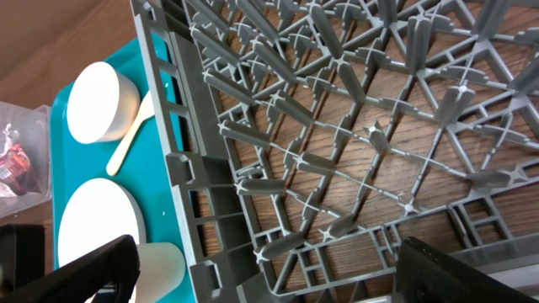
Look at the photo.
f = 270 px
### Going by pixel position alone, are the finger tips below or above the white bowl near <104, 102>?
Below

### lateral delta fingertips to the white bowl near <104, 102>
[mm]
Left: 229 millimeters

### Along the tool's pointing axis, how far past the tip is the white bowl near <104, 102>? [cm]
29.8 centimeters

